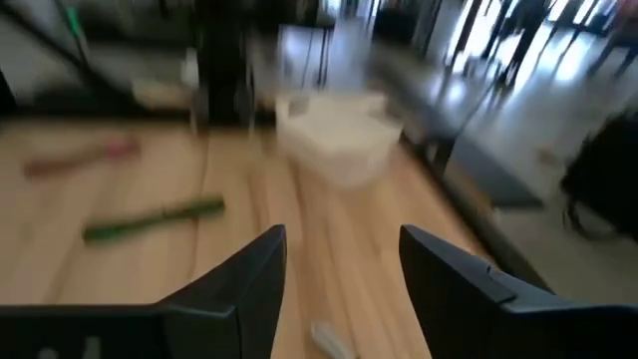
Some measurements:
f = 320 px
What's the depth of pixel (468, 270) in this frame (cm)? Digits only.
7.2

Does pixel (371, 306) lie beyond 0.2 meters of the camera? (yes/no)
Yes.

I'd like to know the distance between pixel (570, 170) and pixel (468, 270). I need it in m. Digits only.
2.623

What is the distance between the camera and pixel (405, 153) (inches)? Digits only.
25.0

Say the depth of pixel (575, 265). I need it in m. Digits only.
1.639

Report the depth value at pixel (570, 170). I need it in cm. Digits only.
210.9

